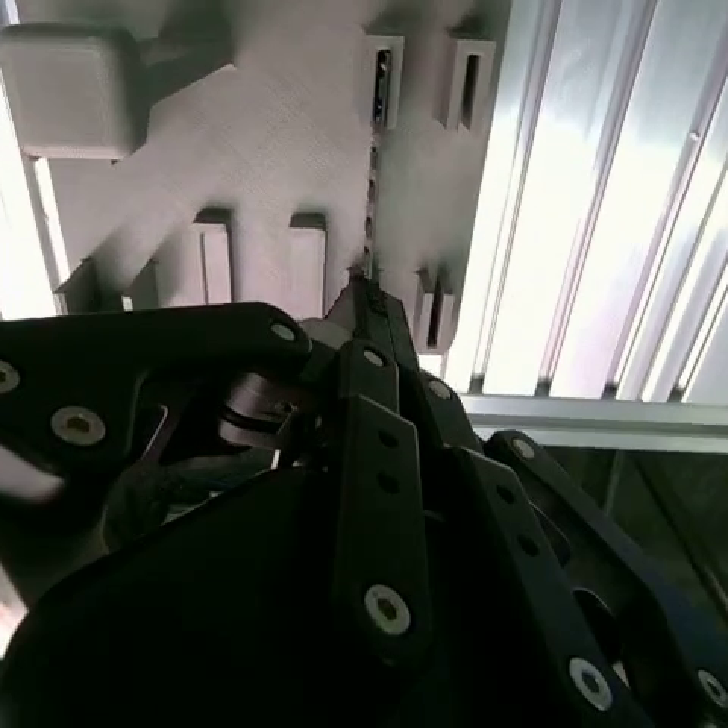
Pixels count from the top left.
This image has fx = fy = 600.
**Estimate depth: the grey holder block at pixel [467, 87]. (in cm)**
24.6cm

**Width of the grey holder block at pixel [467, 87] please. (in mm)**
18mm

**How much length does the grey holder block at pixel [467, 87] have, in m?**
0.033m

